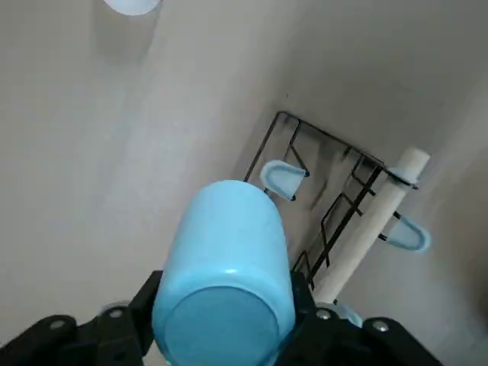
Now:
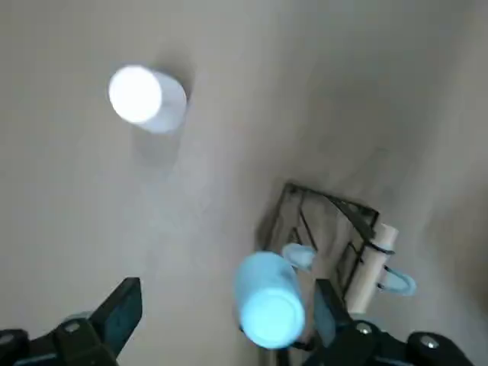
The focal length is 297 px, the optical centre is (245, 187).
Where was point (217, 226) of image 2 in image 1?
[187, 151]
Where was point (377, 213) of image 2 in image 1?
[381, 165]
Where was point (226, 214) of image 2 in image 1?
[200, 138]
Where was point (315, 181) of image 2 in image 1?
[315, 112]
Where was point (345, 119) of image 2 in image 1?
[367, 38]
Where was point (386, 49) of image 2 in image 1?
out of view
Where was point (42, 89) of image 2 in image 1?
out of view
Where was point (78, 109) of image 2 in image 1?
out of view
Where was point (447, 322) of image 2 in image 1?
[428, 300]
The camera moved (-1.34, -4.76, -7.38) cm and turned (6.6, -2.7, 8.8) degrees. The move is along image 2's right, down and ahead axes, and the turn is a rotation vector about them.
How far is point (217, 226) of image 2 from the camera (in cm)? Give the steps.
Same point in image 1: (187, 151)
Lens distortion: small
With the camera's turn undone = (187, 151) rotated by (-6.6, 2.7, -8.8) degrees = (200, 193)
Parallax in y = 193 - 226 = -33 px
Pixels from centre = 193 - 187 = 6 px
Depth = (focal length * move down - pixels from centre * move ahead) / parallax = (297 * (-4.76) - 6 * (-7.38)) / (-33) = (-1413.72 - (-44.28)) / (-33) = -1369.44 / (-33) = 41.5 cm
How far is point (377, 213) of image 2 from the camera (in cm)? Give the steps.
Same point in image 1: (381, 165)
Lens distortion: small
With the camera's turn undone = (381, 165) rotated by (-6.6, 2.7, -8.8) degrees = (395, 177)
Parallax in y = 177 - 213 = -36 px
Pixels from centre = 177 - 187 = -10 px
Depth = (focal length * move down - pixels from centre * move ahead) / parallax = (297 * (-4.76) - (-10) * (-7.38)) / (-36) = (-1413.72 - 73.8) / (-36) = -1487.52 / (-36) = 41.3 cm
